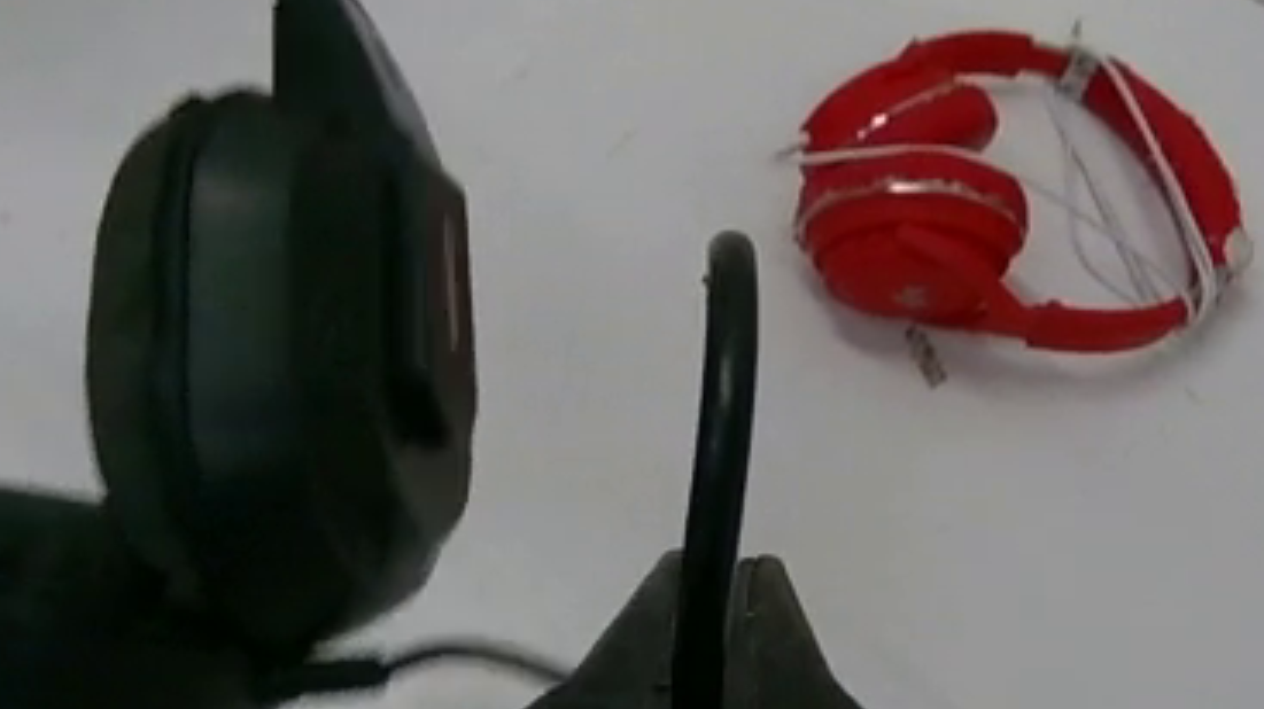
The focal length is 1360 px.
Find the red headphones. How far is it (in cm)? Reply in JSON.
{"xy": [907, 228], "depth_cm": 52.0}
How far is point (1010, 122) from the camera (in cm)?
65.0
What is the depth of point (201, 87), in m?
0.619
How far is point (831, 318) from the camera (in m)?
0.579
